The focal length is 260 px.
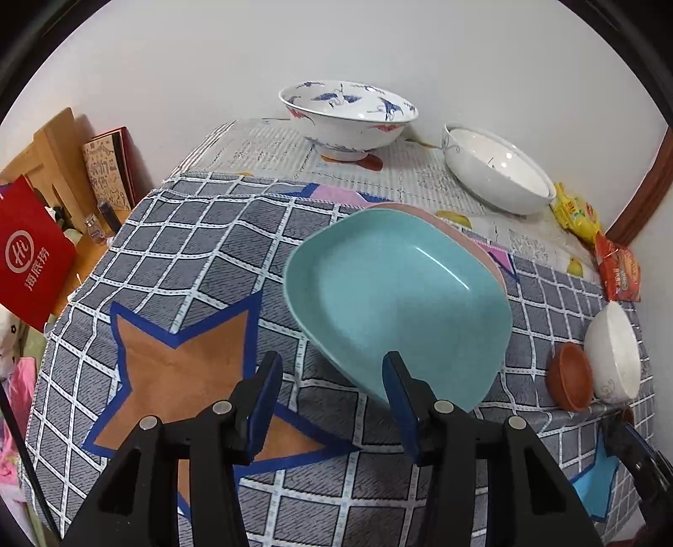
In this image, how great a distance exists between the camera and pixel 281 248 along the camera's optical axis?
21.3cm

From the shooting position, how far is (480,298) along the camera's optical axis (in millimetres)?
175

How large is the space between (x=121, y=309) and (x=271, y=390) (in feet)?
0.484

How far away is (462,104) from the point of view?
307mm

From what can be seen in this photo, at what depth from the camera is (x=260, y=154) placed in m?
0.302

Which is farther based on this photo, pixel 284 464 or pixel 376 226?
pixel 376 226

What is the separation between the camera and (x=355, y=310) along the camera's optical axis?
0.558 ft

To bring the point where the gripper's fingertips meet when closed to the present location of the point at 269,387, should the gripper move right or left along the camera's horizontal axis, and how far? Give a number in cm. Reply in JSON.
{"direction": "left", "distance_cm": 2.3}

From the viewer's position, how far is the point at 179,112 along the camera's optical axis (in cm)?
35.4

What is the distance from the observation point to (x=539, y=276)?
24.2 centimetres

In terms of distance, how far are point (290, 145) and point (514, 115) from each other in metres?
0.397

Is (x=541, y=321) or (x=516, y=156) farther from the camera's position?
(x=516, y=156)

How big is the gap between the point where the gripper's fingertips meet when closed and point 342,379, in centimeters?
3.3

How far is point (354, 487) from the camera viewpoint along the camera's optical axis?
12.7 centimetres

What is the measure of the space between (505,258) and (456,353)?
168mm

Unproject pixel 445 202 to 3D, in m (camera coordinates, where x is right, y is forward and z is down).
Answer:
(0.141, 0.288, -0.113)

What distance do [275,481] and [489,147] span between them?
524 millimetres

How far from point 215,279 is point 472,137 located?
1.428ft

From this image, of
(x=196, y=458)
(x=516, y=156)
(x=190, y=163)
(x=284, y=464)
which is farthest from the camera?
(x=516, y=156)

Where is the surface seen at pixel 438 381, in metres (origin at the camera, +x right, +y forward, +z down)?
(0.065, 0.143, 0.055)

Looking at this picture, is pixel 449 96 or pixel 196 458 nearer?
pixel 196 458

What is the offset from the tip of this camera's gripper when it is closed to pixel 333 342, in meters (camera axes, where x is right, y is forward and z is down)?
(0.001, 0.019, -0.006)

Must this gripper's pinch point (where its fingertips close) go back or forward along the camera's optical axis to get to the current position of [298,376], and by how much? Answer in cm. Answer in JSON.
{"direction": "forward", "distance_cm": 2.7}

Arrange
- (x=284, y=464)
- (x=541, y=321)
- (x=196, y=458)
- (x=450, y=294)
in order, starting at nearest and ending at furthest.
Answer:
1. (x=196, y=458)
2. (x=284, y=464)
3. (x=450, y=294)
4. (x=541, y=321)

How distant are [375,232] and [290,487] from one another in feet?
0.626

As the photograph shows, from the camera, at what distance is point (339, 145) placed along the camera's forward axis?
266mm

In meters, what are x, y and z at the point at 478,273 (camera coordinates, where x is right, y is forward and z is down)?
(0.113, 0.177, -0.015)
